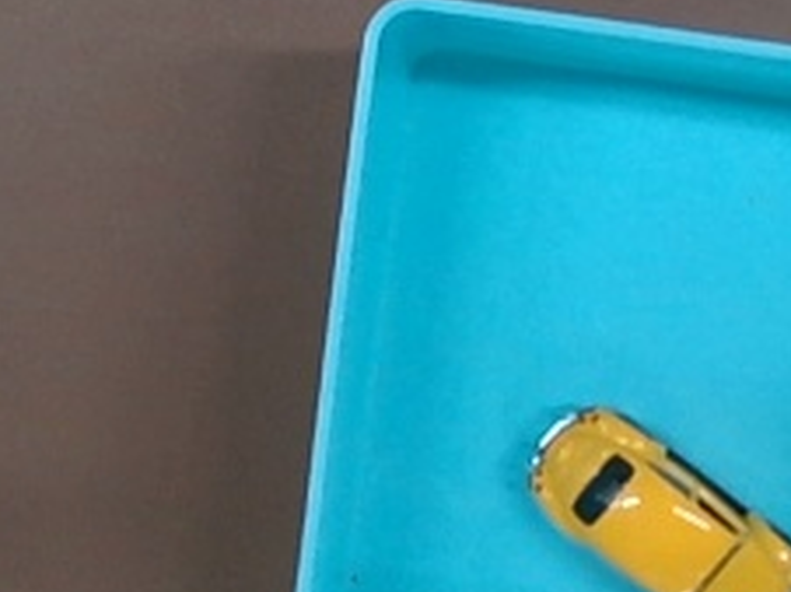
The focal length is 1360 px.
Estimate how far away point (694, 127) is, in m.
0.489
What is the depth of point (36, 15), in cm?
48.7
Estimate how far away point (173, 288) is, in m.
0.496
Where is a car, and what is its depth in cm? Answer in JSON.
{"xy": [614, 488], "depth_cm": 46.9}
